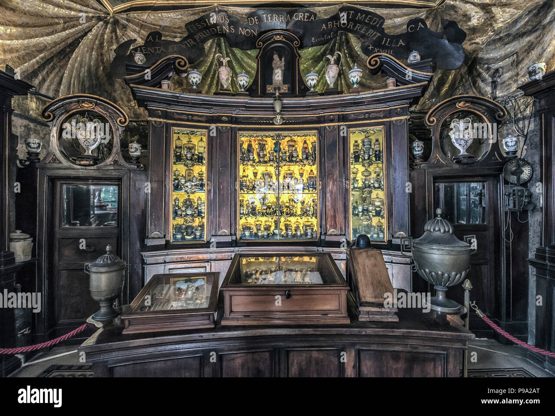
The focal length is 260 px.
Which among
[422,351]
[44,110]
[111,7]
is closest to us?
[422,351]

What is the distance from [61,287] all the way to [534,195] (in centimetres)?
783

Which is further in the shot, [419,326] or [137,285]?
[137,285]

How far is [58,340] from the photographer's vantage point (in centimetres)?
311

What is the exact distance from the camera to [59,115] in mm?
4297

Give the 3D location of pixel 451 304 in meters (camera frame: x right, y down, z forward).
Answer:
(1.60, 0.89, 2.39)

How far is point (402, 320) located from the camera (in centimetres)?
222

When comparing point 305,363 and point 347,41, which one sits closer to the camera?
point 305,363

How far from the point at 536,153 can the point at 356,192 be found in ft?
8.96

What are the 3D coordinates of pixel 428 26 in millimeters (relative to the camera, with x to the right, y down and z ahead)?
(2894, -3480, 4993)

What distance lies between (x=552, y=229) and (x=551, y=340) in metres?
1.49

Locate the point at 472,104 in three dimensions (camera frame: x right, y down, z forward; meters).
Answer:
(3.26, -1.72, 4.34)

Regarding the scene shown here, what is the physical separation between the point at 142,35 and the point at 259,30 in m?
2.44

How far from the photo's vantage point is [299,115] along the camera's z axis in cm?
497

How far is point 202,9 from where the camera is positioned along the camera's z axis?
204 inches

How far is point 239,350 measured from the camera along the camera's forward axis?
6.81 feet

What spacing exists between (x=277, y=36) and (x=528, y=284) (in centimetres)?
607

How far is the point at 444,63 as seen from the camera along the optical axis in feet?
14.9

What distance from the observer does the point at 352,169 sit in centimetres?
489

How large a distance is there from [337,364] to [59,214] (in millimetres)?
4916

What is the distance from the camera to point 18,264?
12.4ft
